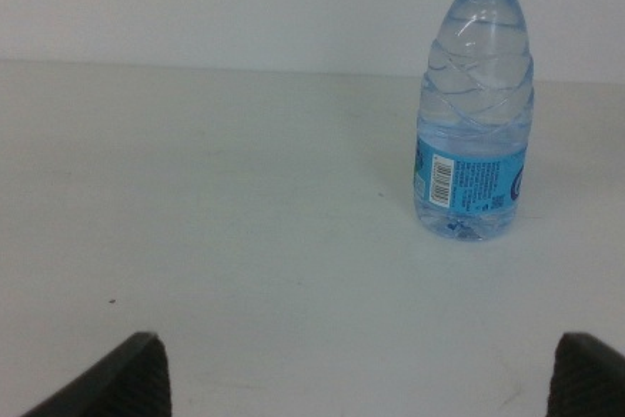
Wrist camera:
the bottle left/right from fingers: 69 mm right
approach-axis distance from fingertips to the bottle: 234 mm
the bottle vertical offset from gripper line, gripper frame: 10 mm up
